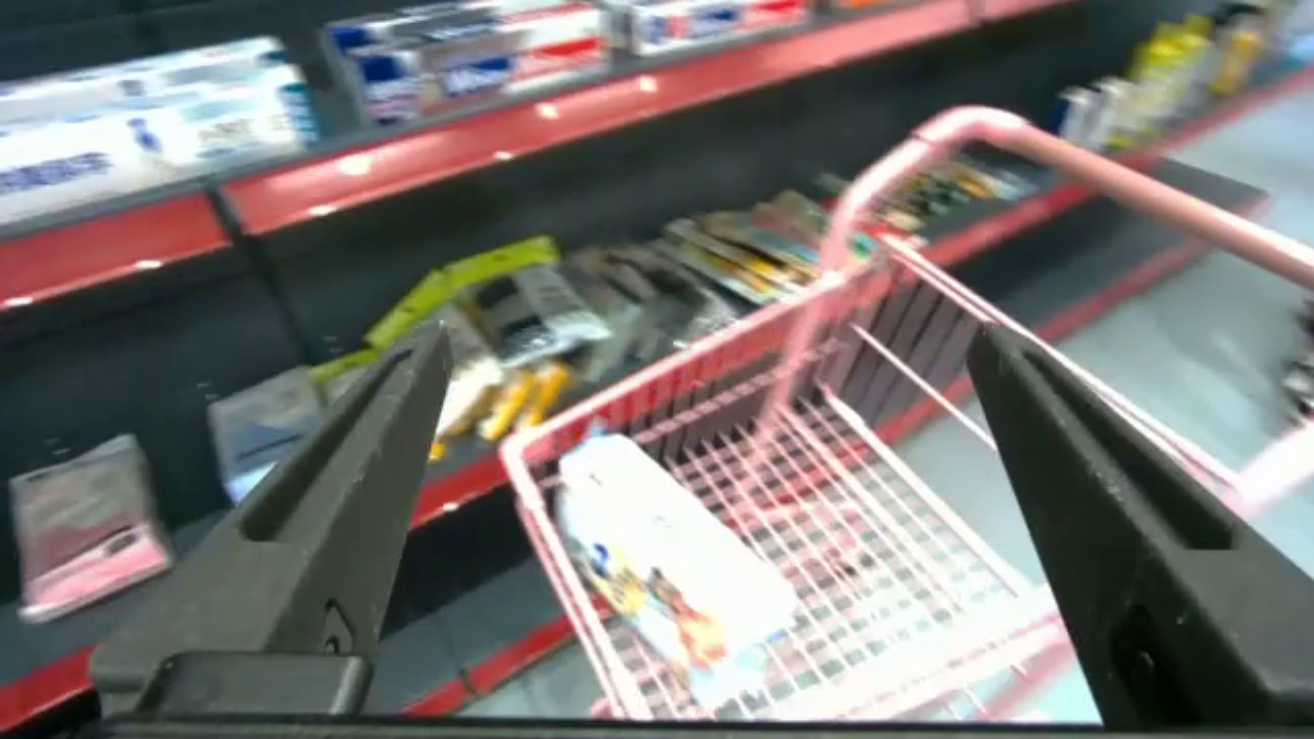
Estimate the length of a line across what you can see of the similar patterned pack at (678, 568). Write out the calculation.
Physical size ≈ 21.7 cm
Edges: (573, 452), (754, 653)
Size in the image = √((754 − 573)² + (653 − 452)²) = 270 px
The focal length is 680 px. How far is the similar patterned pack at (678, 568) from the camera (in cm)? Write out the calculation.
Depth = focal length × physical size / size in the image = 680 × 21.7 / 270 = 54.7 cm
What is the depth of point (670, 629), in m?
0.522
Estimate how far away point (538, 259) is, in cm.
98.1
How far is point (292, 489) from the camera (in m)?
0.087
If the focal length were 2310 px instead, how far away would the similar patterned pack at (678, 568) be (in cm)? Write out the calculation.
Depth = focal length × physical size / size in the image = 2310 × 21.7 / 270 = 185.7 cm
